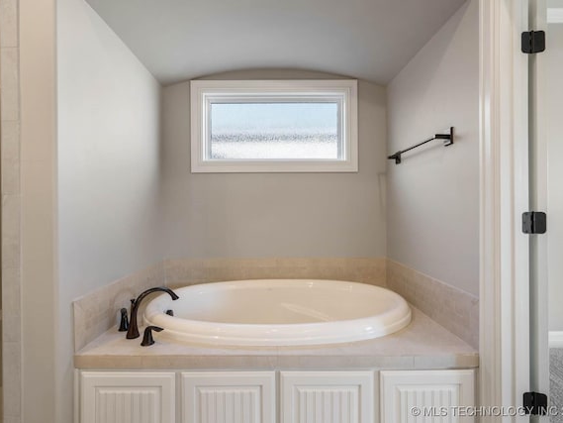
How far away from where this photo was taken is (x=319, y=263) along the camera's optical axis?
2.38 m

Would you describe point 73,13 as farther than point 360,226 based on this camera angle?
No

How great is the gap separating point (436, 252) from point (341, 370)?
801 millimetres

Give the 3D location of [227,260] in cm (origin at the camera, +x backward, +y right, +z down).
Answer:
(-235, -41, 36)

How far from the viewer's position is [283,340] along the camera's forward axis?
130 cm

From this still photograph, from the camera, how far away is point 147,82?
206 cm

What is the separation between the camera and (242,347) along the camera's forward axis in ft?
4.21

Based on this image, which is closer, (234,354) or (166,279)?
(234,354)

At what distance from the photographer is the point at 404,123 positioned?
6.76ft

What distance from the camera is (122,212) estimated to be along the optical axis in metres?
1.69

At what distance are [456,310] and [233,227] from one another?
1512 millimetres

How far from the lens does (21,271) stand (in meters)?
1.16

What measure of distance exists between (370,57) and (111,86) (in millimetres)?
1548

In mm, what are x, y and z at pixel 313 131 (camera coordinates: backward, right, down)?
(-2459, 245, -624)

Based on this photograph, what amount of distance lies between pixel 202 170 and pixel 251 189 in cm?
40

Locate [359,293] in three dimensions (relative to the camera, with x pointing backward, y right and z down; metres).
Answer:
(-2.07, 0.51, 0.54)

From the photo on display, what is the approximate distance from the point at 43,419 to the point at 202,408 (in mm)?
592

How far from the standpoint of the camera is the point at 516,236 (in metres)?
1.19

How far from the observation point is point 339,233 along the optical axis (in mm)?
2394

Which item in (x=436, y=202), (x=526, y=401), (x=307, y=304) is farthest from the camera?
(x=307, y=304)

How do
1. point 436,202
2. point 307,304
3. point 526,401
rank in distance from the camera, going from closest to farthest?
point 526,401, point 436,202, point 307,304

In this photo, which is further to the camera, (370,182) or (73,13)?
(370,182)

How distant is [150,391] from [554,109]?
2814 mm
